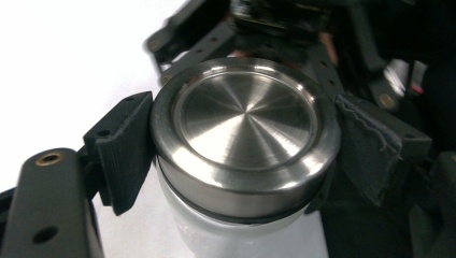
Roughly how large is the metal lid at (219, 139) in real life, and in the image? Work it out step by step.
True size ≈ 6.7 cm
Edges: (154, 139), (339, 139)
Apparent size = 339 − 154 = 185 px
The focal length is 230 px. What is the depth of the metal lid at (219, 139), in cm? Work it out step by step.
Depth = focal length × true size / apparent size = 230 × 6.7 / 185 = 8.3 cm
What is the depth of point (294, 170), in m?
0.077
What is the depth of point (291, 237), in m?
0.205
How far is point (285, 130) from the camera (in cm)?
8.6
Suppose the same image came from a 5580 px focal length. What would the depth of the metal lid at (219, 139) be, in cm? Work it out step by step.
Depth = focal length × true size / apparent size = 5580 × 6.7 / 185 = 202.1 cm
